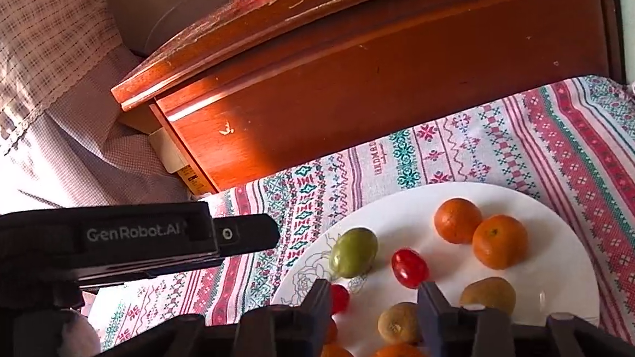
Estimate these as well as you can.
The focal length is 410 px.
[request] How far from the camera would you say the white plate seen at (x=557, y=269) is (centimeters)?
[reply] Approx. 21 cm.
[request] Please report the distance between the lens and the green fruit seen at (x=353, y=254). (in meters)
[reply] Approx. 0.26 m.
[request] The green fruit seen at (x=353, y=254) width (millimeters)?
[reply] Approx. 27 mm.
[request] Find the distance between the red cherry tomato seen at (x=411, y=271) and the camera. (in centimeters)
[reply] Approx. 24 cm.
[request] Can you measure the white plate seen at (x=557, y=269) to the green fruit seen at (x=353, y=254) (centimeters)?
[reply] Approx. 13 cm.
